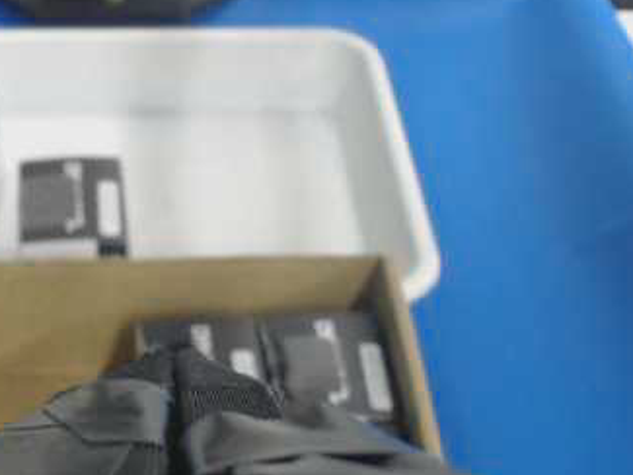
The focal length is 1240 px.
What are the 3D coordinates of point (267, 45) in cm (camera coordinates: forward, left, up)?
(58.8, 2.3, 9.0)

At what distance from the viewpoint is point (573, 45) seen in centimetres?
66.4

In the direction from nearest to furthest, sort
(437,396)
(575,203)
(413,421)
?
(413,421) → (437,396) → (575,203)

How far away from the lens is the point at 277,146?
0.60 metres

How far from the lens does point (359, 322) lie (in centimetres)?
46.0

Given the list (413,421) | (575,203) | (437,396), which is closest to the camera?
(413,421)

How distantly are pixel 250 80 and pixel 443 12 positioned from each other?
136 millimetres

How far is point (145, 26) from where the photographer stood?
0.61m

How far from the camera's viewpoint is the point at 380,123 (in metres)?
0.56

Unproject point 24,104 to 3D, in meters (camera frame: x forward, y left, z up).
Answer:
(0.588, 0.140, 0.064)

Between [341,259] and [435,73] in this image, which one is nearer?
[341,259]

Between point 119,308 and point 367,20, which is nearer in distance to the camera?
point 119,308

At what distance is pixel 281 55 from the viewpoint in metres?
0.59

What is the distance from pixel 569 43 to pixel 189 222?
0.24m

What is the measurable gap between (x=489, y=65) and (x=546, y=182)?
0.09m

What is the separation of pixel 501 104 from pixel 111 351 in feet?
0.87

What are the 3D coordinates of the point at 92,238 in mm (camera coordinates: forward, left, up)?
(483, 88, 0)

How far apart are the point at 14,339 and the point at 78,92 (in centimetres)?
16.2

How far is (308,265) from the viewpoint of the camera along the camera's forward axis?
46.6 cm

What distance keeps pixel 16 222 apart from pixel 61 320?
8.5cm

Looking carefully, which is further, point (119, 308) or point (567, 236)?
point (567, 236)

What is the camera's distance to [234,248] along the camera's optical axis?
1.786ft

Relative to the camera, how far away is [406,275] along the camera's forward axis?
0.51 metres
